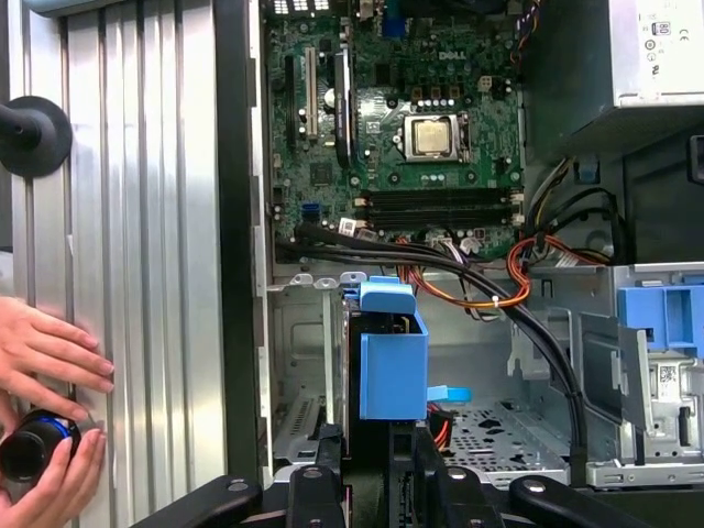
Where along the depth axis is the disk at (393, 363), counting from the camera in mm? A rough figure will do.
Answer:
Approximately 133mm.
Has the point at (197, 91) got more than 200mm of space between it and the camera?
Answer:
Yes.
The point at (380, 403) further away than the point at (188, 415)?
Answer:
No.
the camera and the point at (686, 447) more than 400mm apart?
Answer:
No.
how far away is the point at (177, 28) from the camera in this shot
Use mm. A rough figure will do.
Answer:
Approximately 445mm.
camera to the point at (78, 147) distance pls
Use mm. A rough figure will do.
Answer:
Approximately 445mm.
